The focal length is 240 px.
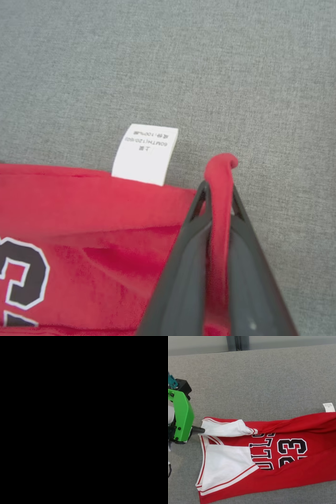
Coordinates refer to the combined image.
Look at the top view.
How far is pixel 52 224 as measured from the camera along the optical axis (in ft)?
0.52

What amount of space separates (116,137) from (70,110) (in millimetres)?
46

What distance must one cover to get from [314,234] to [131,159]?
0.12m

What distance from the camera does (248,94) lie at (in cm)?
16.2

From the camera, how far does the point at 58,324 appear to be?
0.534 feet

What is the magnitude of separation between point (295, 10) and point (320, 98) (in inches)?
3.22

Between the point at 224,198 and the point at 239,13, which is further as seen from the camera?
the point at 239,13

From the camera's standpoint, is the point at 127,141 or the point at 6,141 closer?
the point at 127,141

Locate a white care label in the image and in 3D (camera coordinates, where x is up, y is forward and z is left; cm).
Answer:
[145, 153], at (0.7, 11.6, 1.0)

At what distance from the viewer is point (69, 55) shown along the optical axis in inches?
8.21

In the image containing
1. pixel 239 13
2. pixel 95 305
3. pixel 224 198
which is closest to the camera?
pixel 224 198

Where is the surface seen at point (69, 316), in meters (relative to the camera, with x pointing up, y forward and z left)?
(-0.096, 0.161, 0.063)

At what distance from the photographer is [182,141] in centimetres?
16.6

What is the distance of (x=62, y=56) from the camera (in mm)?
210

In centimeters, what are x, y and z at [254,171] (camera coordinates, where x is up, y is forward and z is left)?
(-0.2, 14.9, -5.8)

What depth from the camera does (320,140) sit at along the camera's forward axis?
14.2 cm

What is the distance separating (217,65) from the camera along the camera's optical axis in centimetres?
17.3

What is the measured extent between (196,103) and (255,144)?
0.05 meters
